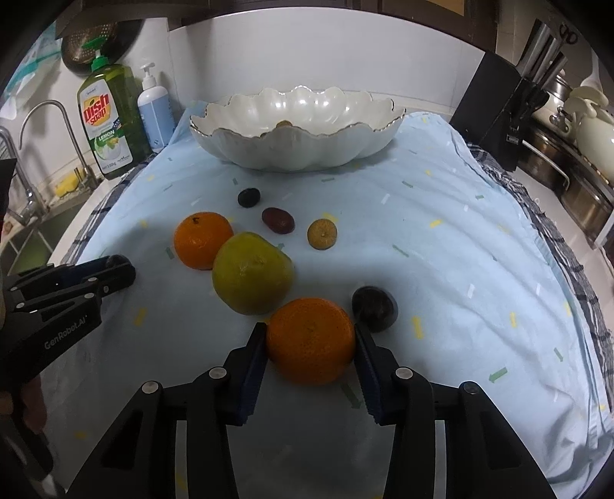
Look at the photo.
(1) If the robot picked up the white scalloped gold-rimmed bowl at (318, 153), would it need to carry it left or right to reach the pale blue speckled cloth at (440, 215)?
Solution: right
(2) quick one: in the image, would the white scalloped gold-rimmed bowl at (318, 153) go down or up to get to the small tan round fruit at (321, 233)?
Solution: down
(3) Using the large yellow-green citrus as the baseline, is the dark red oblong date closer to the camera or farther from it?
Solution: farther
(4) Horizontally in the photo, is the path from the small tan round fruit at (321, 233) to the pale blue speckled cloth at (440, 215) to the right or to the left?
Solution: right
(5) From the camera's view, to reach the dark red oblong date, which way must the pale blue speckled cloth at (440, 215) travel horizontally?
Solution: left
